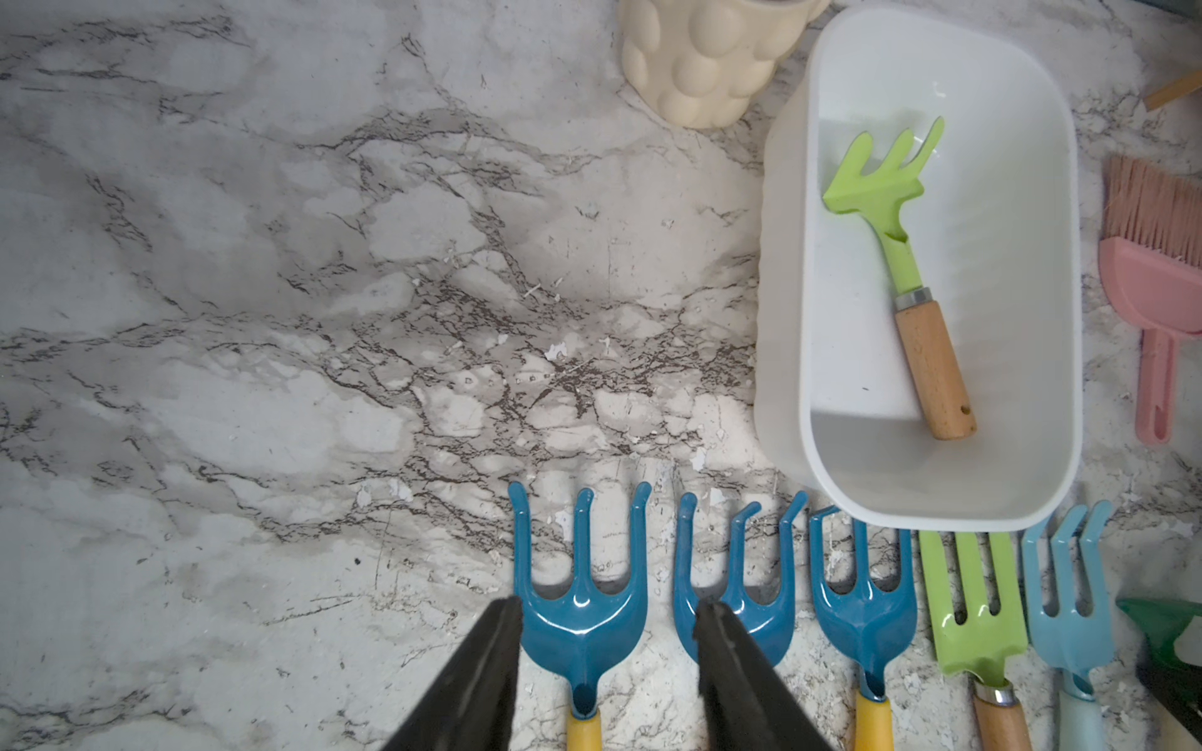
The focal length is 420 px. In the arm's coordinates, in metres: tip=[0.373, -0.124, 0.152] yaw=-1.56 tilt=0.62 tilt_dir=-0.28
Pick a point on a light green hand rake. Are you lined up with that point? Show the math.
Light green hand rake: pixel (974, 645)
Going straight down, the gripper lands at: (555, 512)
Offset right in the picture ≈ 0.264 m
Offset up in the picture ≈ -0.084 m
Picture right, in the arm's axes = (cos(yaw), sin(yaw)) = (cos(-1.56), sin(-1.56)) = (0.011, -1.000)
Picture up, in the arm's axes = (-sin(yaw), cos(yaw)) = (1.000, 0.011)
Move = offset right × picture right + offset up × picture up = 0.264 × (0.011, -1.000) + (-0.084) × (1.000, 0.011) = (-0.081, -0.265) m
New position = tip + move = (0.373, -0.124) + (-0.081, -0.265) = (0.292, -0.389) m
Distance to move = √((-0.081)² + (-0.265)²) = 0.277 m
Lined up (within 0.02 m)? 0.277 ≥ 0.02, so no
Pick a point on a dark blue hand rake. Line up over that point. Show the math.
Dark blue hand rake: pixel (765, 619)
Going straight down, the gripper lands at: (555, 512)
Offset right in the picture ≈ 0.118 m
Offset up in the picture ≈ -0.056 m
Picture right, in the arm's axes = (cos(yaw), sin(yaw)) = (cos(-1.56), sin(-1.56)) = (0.011, -1.000)
Picture up, in the arm's axes = (-sin(yaw), cos(yaw)) = (1.000, 0.011)
Move = offset right × picture right + offset up × picture up = 0.118 × (0.011, -1.000) + (-0.056) × (1.000, 0.011) = (-0.055, -0.119) m
New position = tip + move = (0.373, -0.124) + (-0.055, -0.119) = (0.318, -0.243) m
Distance to move = √((-0.055)² + (-0.119)²) = 0.131 m
Lined up to begin with (within 0.02 m)? 0.131 ≥ 0.02, so no
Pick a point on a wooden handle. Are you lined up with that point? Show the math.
Wooden handle: pixel (920, 321)
Going straight down, the gripper lands at: (555, 512)
Offset right in the picture ≈ 0.218 m
Offset up in the picture ≈ 0.105 m
Picture right, in the arm's axes = (cos(yaw), sin(yaw)) = (cos(-1.56), sin(-1.56)) = (0.011, -1.000)
Picture up, in the arm's axes = (-sin(yaw), cos(yaw)) = (1.000, 0.011)
Move = offset right × picture right + offset up × picture up = 0.218 × (0.011, -1.000) + 0.105 × (1.000, 0.011) = (0.107, -0.217) m
New position = tip + move = (0.373, -0.124) + (0.107, -0.217) = (0.480, -0.341) m
Distance to move = √(0.107² + (-0.217)²) = 0.242 m
Lined up (within 0.02 m)? 0.242 ≥ 0.02, so no
